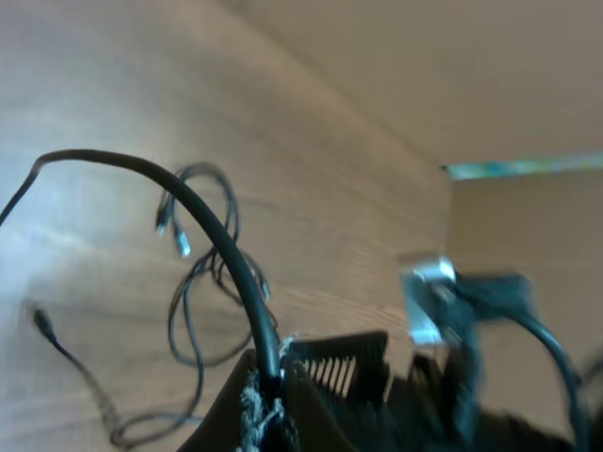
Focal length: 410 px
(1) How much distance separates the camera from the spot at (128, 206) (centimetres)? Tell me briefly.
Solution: From the lens, the spot at (128, 206) is about 46.9 cm away.
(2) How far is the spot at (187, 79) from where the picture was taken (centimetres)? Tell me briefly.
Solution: From the lens, the spot at (187, 79) is about 52.7 cm away.
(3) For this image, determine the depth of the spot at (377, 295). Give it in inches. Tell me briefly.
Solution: The spot at (377, 295) has a depth from the camera of 33.1 in.
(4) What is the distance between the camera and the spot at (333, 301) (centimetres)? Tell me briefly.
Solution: Looking through the camera, the spot at (333, 301) is about 74.1 cm away.
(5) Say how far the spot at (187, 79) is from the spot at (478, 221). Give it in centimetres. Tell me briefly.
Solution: The straight-line distance between the spot at (187, 79) and the spot at (478, 221) is 79.5 cm.
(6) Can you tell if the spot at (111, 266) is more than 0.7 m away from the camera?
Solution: Nope.
